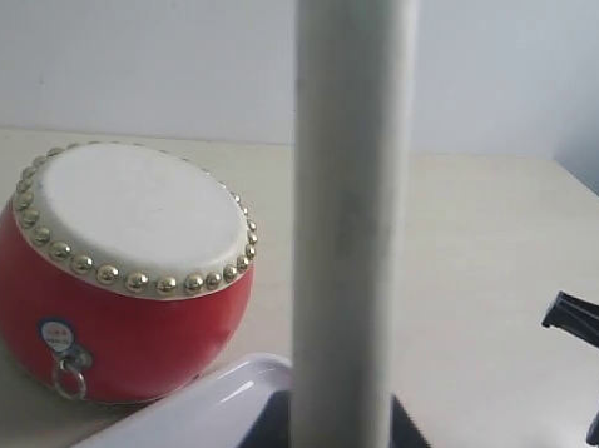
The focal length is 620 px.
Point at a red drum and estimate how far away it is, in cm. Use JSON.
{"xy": [119, 269], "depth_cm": 30.3}
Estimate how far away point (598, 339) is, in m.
0.397
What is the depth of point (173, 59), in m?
0.575
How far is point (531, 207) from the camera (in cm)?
88.0
